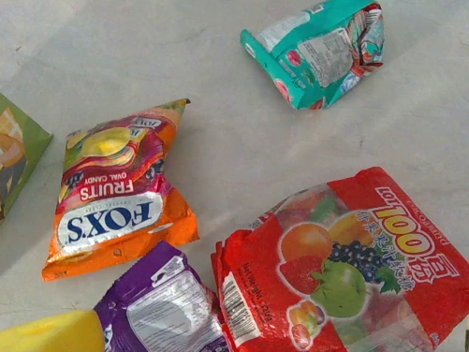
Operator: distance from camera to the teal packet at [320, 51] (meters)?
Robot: ~0.356 m
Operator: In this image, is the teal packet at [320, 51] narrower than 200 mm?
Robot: yes
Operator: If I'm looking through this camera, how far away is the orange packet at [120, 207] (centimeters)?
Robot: ~30.5 cm
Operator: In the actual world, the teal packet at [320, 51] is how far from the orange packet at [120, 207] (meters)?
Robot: ~0.234 m
